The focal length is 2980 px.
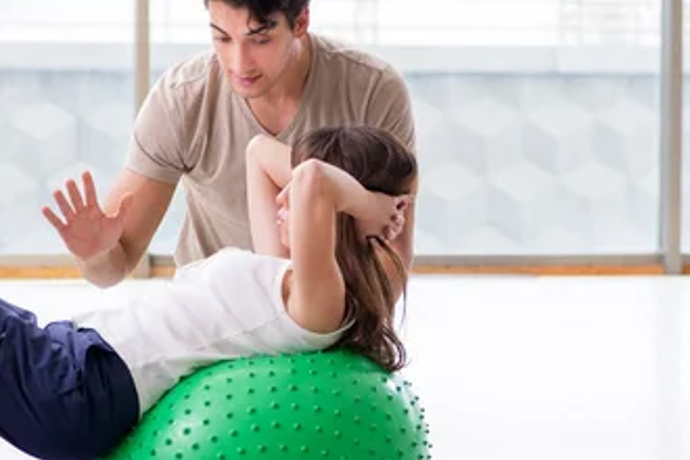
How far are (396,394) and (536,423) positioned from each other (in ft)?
7.22

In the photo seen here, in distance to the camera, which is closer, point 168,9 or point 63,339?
point 63,339

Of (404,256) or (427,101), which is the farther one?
(427,101)

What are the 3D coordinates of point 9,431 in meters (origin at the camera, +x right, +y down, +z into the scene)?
(-0.45, 0.27, 4.02)

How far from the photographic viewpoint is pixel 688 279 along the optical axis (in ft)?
35.9

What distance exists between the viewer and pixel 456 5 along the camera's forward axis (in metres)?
11.3

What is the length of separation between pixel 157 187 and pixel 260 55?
53cm

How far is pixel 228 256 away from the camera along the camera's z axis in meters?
4.09

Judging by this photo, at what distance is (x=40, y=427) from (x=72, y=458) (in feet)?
0.25

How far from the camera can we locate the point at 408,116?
4.86m

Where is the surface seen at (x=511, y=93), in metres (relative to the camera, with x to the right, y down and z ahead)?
(0.63, -0.52, 11.31)

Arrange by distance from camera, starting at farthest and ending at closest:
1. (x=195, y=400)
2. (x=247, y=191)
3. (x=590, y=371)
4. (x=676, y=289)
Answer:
(x=676, y=289)
(x=590, y=371)
(x=247, y=191)
(x=195, y=400)

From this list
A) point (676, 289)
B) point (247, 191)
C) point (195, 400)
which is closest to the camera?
point (195, 400)

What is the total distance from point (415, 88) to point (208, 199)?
20.6 feet

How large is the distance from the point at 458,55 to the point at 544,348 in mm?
3431

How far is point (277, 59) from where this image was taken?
4470 mm

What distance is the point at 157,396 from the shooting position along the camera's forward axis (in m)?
4.01

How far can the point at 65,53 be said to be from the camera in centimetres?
1103

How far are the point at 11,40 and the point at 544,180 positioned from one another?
6.81 feet

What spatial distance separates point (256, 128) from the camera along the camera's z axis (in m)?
4.78

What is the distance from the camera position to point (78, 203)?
4323 mm

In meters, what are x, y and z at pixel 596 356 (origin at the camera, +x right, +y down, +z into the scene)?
(0.65, 0.33, 7.70)

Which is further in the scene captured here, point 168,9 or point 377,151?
point 168,9
